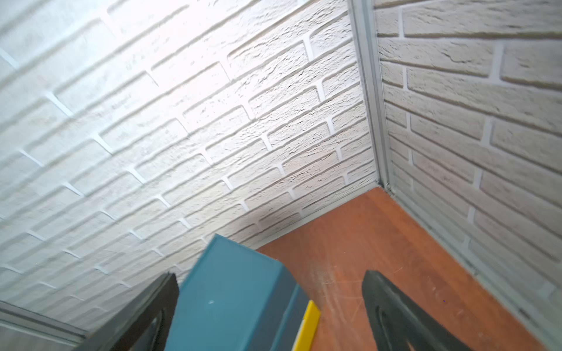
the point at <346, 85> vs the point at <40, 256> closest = the point at <346, 85>
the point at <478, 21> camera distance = 21.5 cm
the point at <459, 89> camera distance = 26.7 cm
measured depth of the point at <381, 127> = 47.9 cm
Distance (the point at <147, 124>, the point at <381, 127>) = 54.0 cm
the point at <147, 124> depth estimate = 42.9 cm
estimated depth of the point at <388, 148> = 50.1 cm
